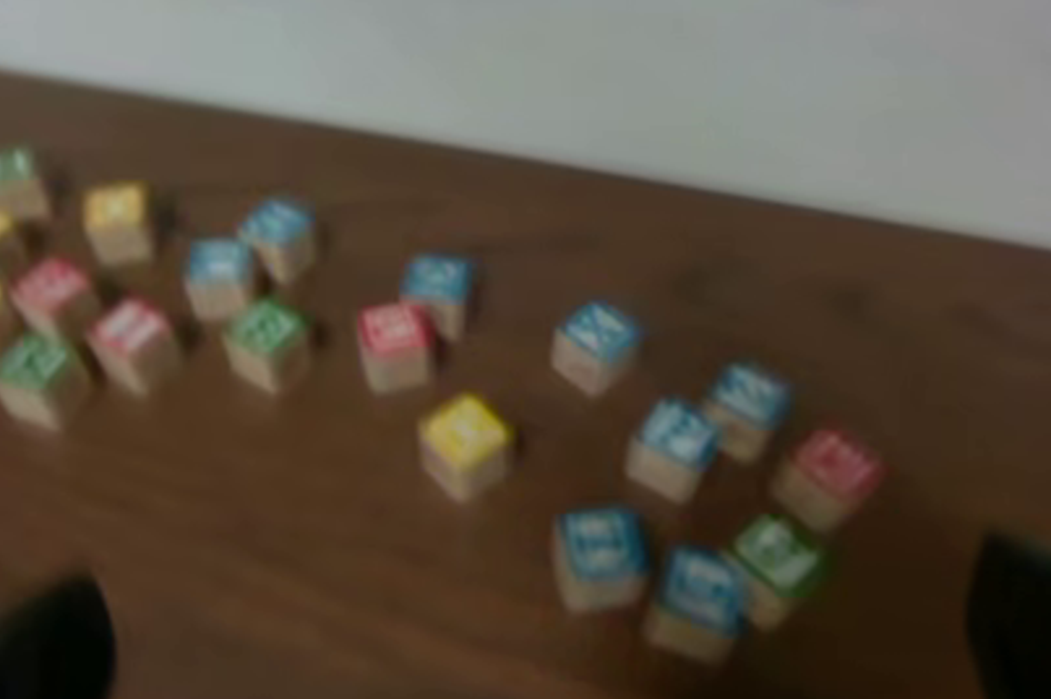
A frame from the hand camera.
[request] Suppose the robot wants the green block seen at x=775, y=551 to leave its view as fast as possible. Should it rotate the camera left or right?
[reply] left
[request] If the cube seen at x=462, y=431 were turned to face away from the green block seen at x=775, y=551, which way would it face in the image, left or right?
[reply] left
